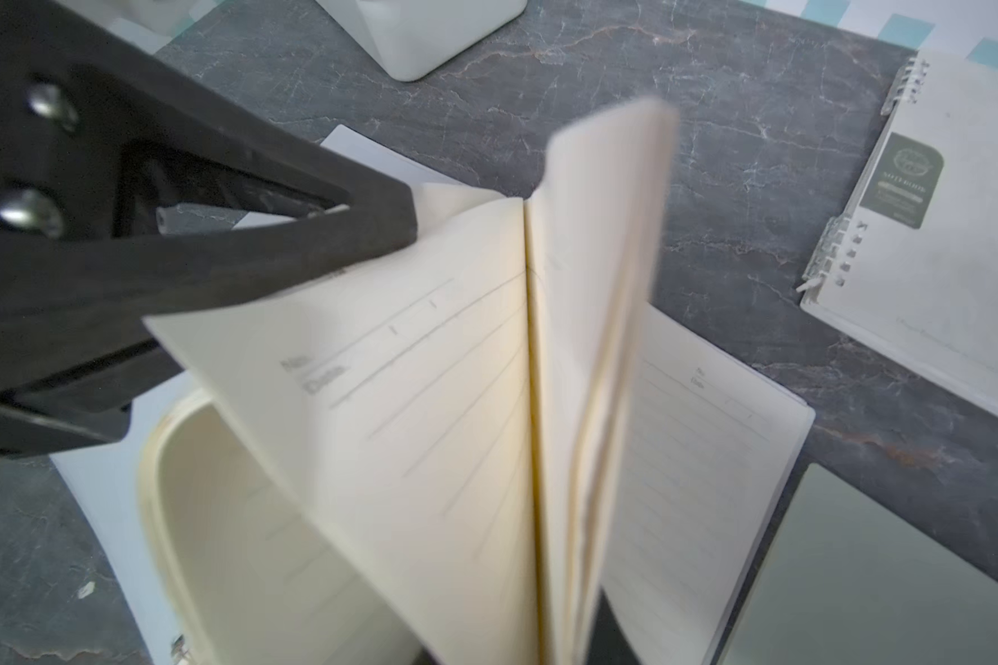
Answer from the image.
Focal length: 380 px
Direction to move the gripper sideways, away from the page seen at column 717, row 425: left.
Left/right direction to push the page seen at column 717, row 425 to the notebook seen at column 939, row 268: right.
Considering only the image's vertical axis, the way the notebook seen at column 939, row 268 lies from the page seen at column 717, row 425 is up.
